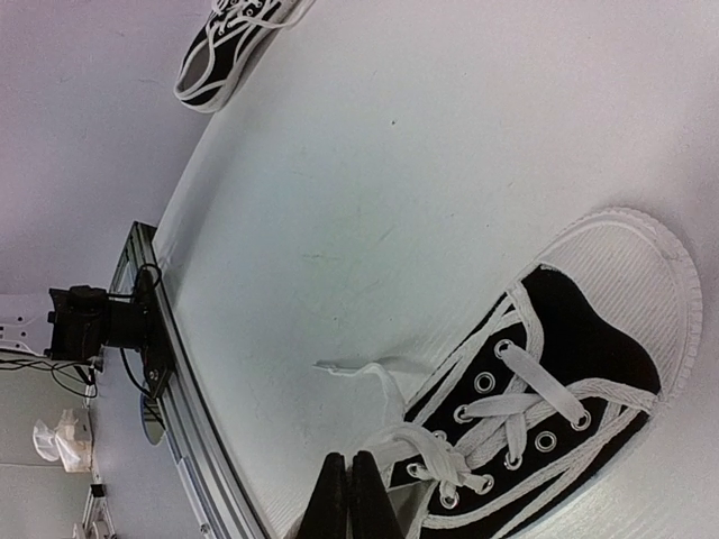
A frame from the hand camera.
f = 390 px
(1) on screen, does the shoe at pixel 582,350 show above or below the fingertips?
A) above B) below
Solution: A
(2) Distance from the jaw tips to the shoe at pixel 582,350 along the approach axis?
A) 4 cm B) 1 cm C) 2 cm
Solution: A
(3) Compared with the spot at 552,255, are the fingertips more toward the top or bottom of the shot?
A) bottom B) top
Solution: A
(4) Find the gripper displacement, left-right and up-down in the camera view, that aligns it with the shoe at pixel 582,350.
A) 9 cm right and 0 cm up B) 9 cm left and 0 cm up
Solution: A
